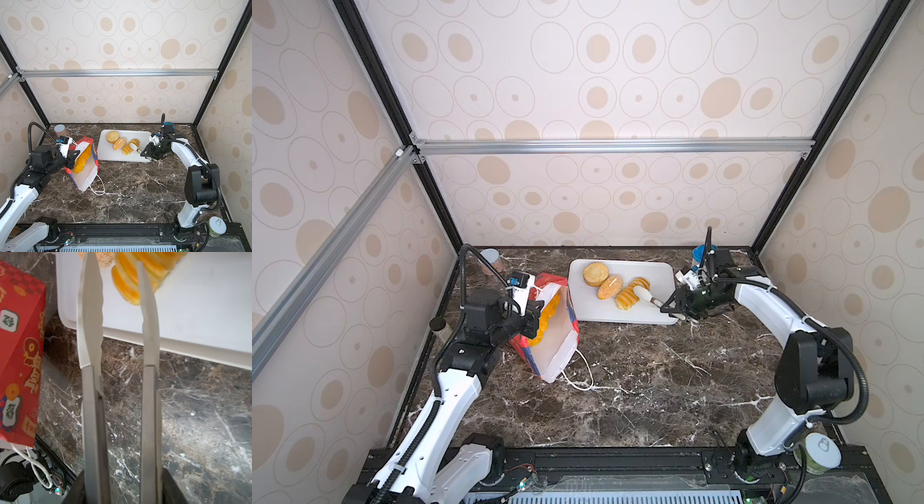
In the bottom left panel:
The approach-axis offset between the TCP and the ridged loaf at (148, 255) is 143 mm.
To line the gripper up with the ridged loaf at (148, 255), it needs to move 25 mm to the right.
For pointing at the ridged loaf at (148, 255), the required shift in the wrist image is up.
